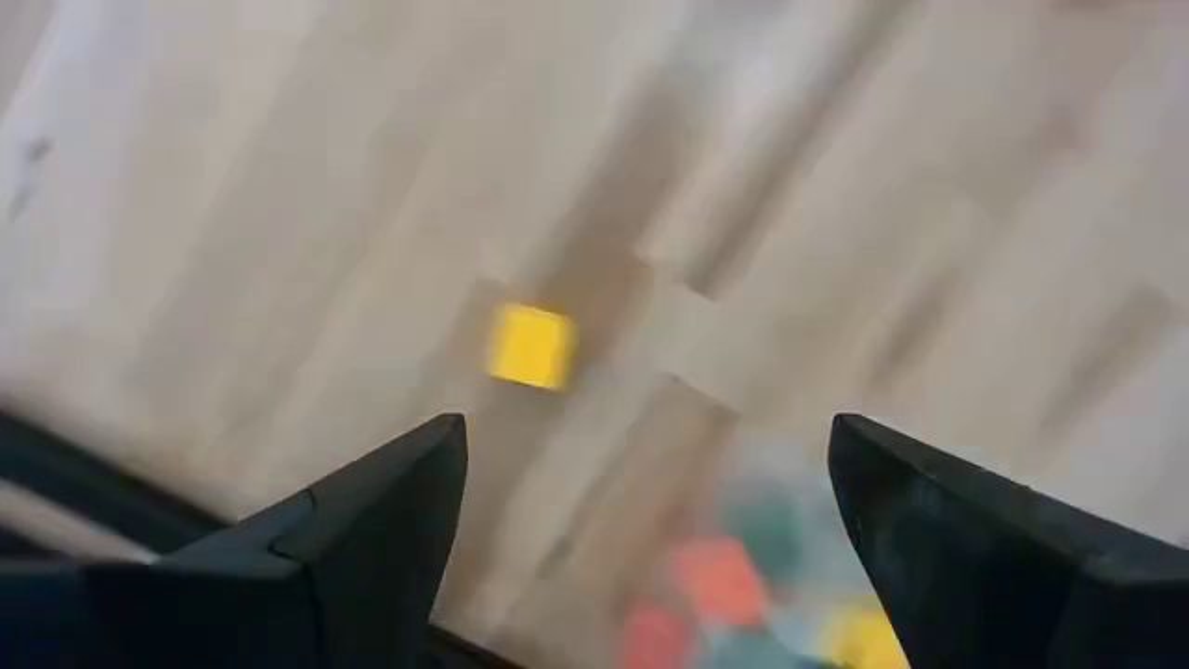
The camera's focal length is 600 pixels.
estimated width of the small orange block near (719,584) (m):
0.04
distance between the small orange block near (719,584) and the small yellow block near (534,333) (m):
0.18
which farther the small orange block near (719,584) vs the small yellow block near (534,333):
small orange block
